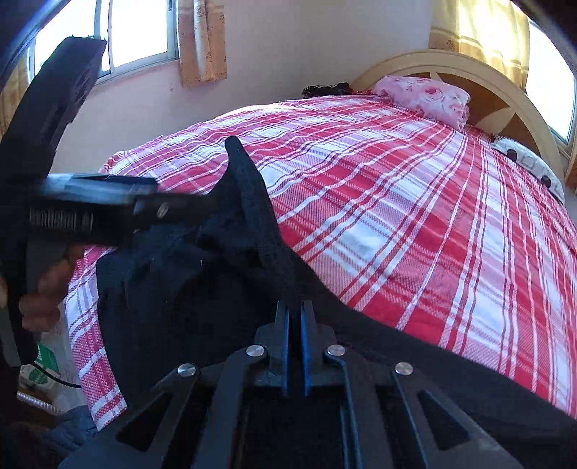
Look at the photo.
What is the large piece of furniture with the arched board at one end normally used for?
It is normally used for sleeping or resting on.

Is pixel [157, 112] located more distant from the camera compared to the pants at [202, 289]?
yes

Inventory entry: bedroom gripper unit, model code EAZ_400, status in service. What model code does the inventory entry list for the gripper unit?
EAZ_400

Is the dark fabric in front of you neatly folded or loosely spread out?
It is loosely spread out and bunched up, not neatly folded.

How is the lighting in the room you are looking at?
Bright daylight from the windows

